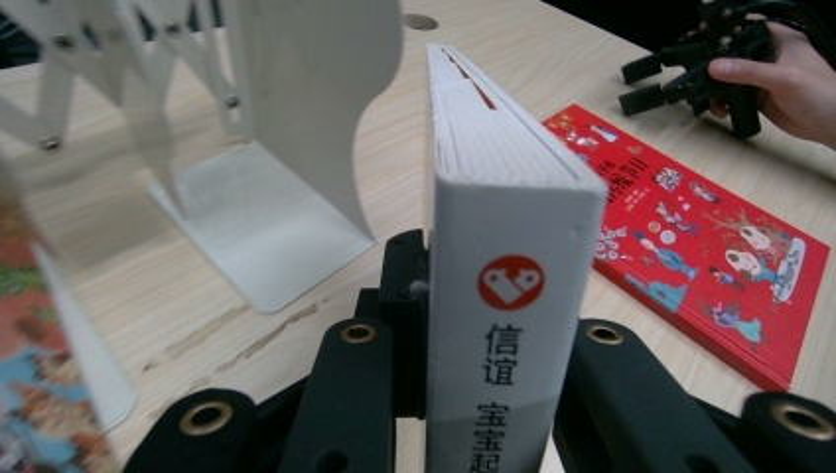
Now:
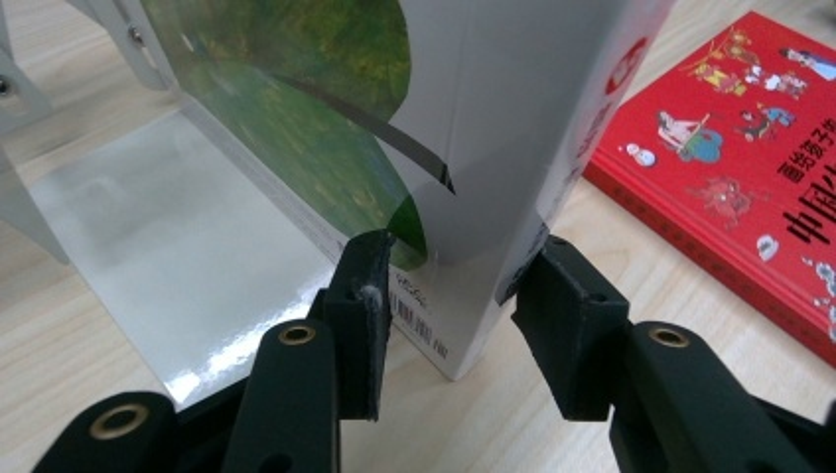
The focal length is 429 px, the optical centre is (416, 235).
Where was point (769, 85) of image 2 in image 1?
[579, 142]
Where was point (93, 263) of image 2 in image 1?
[195, 225]
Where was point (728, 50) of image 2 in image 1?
[559, 123]
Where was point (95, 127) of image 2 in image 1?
[179, 153]
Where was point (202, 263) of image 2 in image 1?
[262, 225]
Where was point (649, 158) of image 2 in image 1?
hidden
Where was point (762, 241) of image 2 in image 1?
hidden
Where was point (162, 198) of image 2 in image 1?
[231, 192]
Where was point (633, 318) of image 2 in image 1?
hidden
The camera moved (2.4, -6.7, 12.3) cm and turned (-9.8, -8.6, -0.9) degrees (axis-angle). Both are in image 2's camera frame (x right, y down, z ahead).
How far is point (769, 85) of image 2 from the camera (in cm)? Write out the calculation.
In image 1: (579, 142)
Lens distortion: small
With the camera's turn undone = (579, 142) rotated by (9.8, 8.6, 0.9) degrees = (672, 54)
Parallax in x = 672 - 769 = -97 px
Pixels from centre = 672 - 416 = 256 px
Depth = (focal length * move right - pixels from centre * move ahead) / parallax = (429 * 2.4 - 256 * 12.3) / (-97) = (1029.6 - 3148.8) / (-97) = -2119.2 / (-97) = 21.8 cm
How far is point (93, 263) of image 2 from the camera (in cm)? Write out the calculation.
In image 1: (195, 225)
Lens distortion: small
With the camera's turn undone = (195, 225) rotated by (9.8, 8.6, 0.9) degrees = (269, 151)
Parallax in x = 269 - 93 = 176 px
Pixels from centre = 269 - 416 = -147 px
Depth = (focal length * move right - pixels from centre * move ahead) / parallax = (429 * 2.4 - (-147) * 12.3) / 176 = (1029.6 - (-1808.1)) / 176 = 2837.7 / 176 = 16.1 cm
